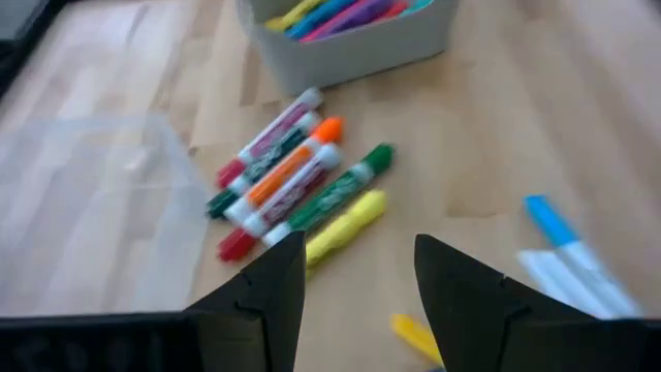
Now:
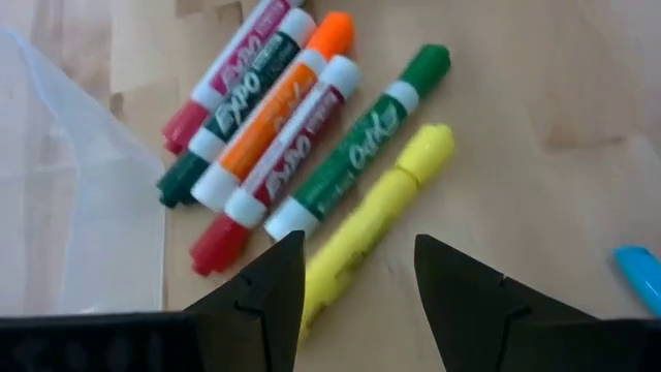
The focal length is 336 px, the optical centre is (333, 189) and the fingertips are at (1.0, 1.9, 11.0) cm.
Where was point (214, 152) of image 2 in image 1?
[244, 189]
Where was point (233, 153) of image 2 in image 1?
[256, 191]
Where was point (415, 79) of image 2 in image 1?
[370, 162]
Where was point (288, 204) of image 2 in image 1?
[282, 225]
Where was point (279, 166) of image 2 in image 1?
[280, 203]
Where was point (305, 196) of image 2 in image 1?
[291, 222]
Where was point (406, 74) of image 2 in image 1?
[365, 159]
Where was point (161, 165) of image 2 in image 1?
[211, 194]
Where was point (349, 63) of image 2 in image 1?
[335, 148]
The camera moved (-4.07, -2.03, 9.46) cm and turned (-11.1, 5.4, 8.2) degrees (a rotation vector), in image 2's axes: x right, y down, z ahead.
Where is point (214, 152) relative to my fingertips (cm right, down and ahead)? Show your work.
Same point in image 1: (244, 189)
Lens distortion: small, but the point shifts too little to triangulate reliably
Depth: about 15.9 cm
Right of the camera = (x - centre x) * depth / focal length = (214 - 333) * 15.9 / 336 = -5.6 cm
Down from the camera = (y - centre y) * depth / focal length = (152 - 189) * 15.9 / 336 = -1.8 cm
From the fingertips = (right, down, depth) - fingertips = (-5.6, -1.8, 15.9) - (1.0, 1.9, 11.0) = (-6.6, -3.7, 4.9) cm
If I closed now, would that point be between the fingertips? no
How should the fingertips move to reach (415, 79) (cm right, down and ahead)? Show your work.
Same point in image 1: (370, 162)
Lens distortion: small
Without the rotation = (370, 162) rotated by (11.1, -5.4, -8.2) degrees = (330, 92)
Disparity in x = 330 - 415 = -85 px
Pixels from centre = 330 - 333 = -3 px
Depth = (focal length * move right - pixels from centre * move ahead) / disparity = (336 * (-4.07) - (-3) * 9.46) / (-85) = (-1367.52 - (-28.38)) / (-85) = -1339.14 / (-85) = 15.8 cm
Right of the camera = (x - centre x) * depth / focal length = (415 - 333) * 15.8 / 336 = 3.9 cm
Down from the camera = (y - centre y) * depth / focal length = (79 - 189) * 15.8 / 336 = -5.2 cm
From the fingertips = (right, down, depth) - fingertips = (3.9, -5.2, 15.8) - (1.0, 1.9, 11.0) = (2.9, -7.1, 4.8) cm
If I closed now, would that point be between the fingertips? no
